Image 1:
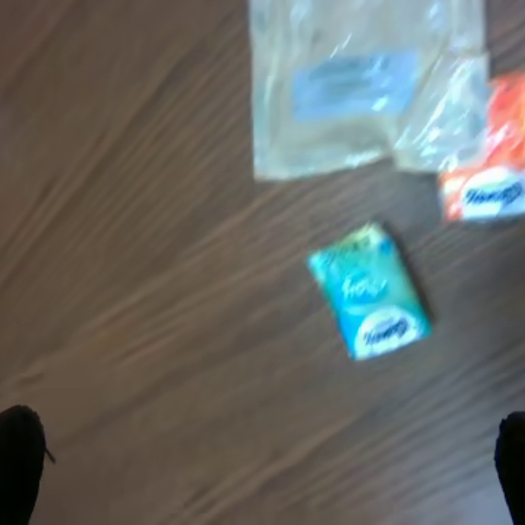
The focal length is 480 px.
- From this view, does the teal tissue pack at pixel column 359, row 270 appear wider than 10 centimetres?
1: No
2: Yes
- 1
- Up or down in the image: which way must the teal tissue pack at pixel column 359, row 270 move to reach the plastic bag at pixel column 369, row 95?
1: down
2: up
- 2
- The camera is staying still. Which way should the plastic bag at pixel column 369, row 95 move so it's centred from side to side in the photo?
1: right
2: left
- 2
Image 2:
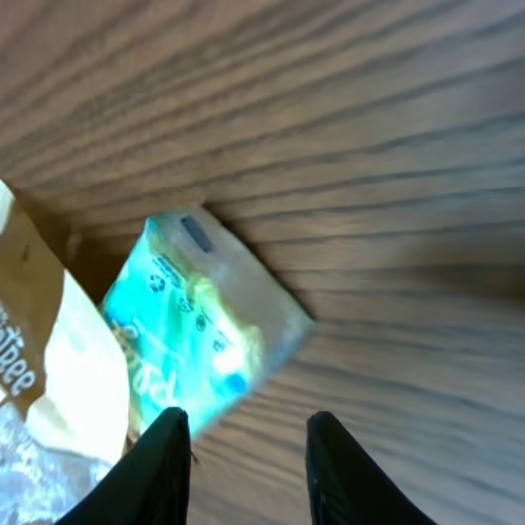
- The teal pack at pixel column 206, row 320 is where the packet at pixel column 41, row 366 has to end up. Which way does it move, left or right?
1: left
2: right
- 2
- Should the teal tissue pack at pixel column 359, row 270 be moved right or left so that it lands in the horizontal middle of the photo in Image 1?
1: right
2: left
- 2
